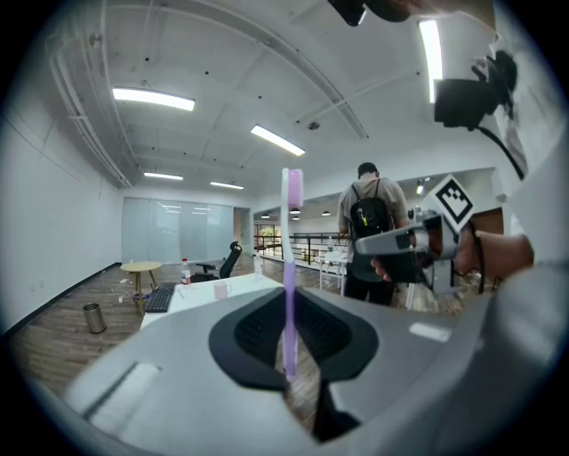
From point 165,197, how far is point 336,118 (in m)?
5.675

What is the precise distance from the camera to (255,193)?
20.169ft

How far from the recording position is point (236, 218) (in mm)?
6002

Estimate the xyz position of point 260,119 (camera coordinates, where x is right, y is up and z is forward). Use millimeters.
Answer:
(-545, 2332, 2513)

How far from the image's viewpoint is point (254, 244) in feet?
18.732

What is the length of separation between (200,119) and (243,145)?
1403 millimetres

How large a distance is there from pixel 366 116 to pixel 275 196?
3.818 m

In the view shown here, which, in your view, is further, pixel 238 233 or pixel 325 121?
pixel 238 233

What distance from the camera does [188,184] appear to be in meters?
4.356

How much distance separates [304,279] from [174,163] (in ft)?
17.702

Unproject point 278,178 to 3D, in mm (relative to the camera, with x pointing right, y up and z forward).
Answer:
(-220, 1741, 4914)

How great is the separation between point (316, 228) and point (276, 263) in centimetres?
231.3

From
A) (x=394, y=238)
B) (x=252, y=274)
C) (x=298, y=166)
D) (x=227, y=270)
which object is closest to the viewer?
(x=394, y=238)

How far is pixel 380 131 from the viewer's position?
2338mm

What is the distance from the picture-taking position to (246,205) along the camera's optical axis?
5.982 meters

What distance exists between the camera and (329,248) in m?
1.909

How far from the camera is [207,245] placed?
4774 millimetres

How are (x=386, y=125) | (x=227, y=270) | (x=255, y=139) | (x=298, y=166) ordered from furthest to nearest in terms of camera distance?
1. (x=298, y=166)
2. (x=255, y=139)
3. (x=386, y=125)
4. (x=227, y=270)

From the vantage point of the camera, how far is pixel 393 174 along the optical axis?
2.282 m

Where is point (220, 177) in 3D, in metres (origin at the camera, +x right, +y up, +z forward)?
(-2.684, 1.951, 5.102)

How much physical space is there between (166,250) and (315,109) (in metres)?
5.963

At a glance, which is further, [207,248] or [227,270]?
[207,248]

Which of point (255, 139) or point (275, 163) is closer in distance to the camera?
point (255, 139)
